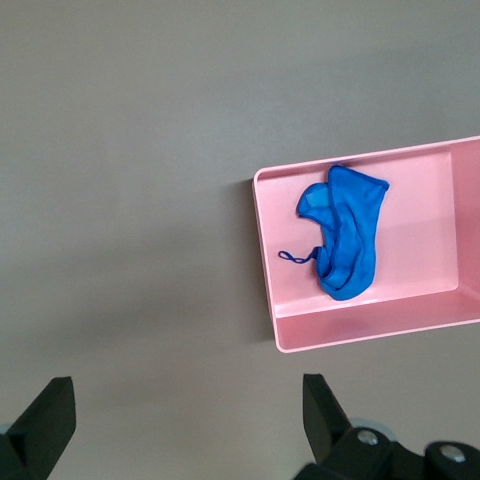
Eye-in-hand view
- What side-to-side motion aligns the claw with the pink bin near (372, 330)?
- right by 23.2 centimetres
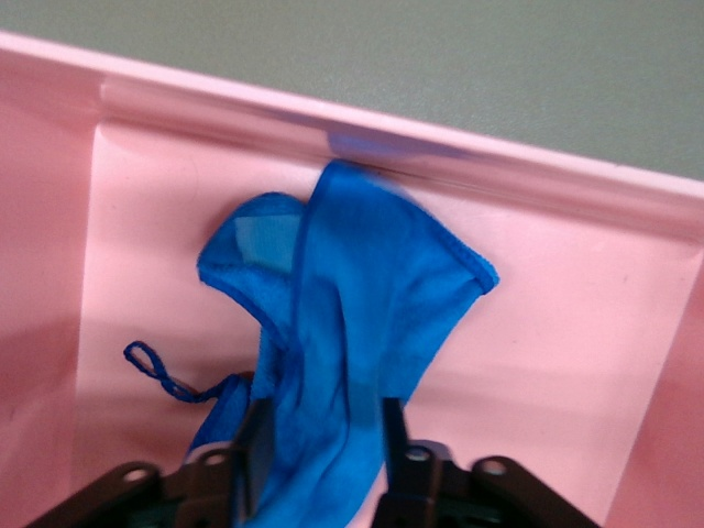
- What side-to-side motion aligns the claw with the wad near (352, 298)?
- right by 1.0 centimetres
